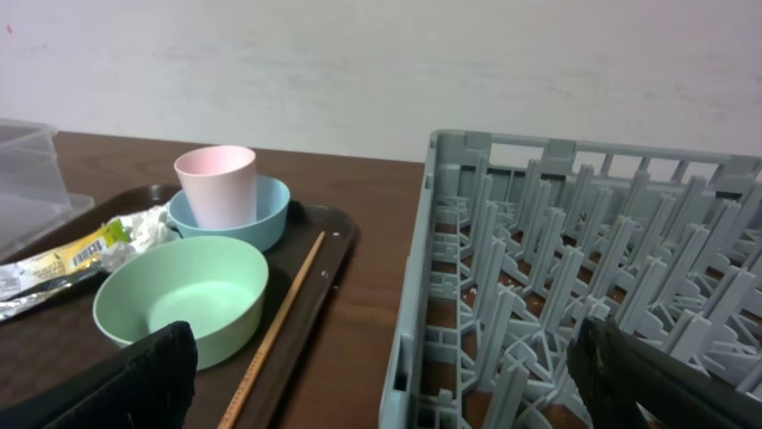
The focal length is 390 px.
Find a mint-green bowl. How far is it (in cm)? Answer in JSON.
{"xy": [194, 281], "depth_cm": 33.7}
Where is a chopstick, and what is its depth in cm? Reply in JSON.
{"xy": [242, 395], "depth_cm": 25.4}
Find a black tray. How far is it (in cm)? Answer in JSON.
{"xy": [54, 344], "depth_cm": 29.0}
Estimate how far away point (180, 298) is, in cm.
32.6
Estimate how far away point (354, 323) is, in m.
0.319
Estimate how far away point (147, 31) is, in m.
0.586
